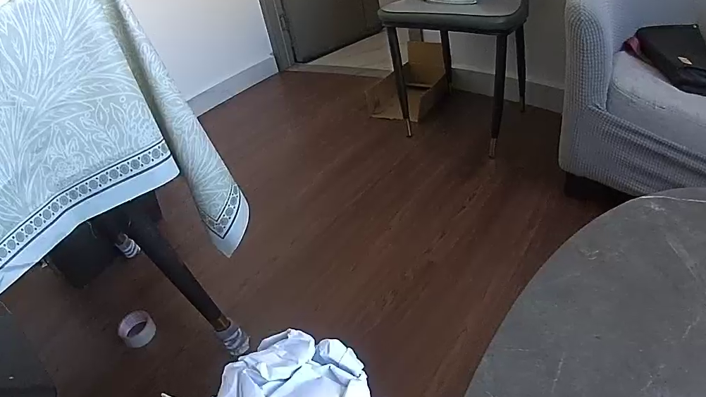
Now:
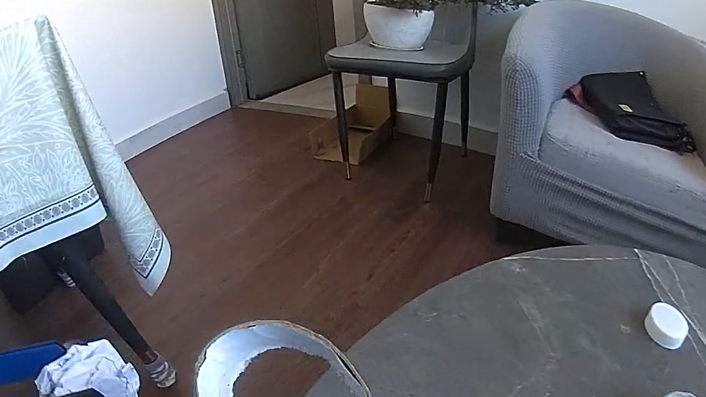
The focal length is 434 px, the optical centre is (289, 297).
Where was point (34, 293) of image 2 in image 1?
[91, 267]
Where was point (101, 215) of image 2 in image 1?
[173, 172]
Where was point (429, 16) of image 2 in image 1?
out of view
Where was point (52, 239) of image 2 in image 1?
[121, 200]
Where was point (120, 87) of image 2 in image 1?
[164, 57]
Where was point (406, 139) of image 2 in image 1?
[462, 96]
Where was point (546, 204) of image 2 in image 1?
[616, 157]
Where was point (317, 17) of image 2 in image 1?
out of view
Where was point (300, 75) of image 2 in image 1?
[345, 37]
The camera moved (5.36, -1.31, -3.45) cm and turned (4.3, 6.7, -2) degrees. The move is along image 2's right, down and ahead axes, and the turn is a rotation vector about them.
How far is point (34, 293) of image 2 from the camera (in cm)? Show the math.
Match in image 1: (91, 267)
Lens distortion: too large to triangulate
Estimated depth: about 110.7 cm
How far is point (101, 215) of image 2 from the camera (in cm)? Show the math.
Match in image 1: (173, 172)
Lens distortion: too large to triangulate
Estimated depth: about 52.1 cm
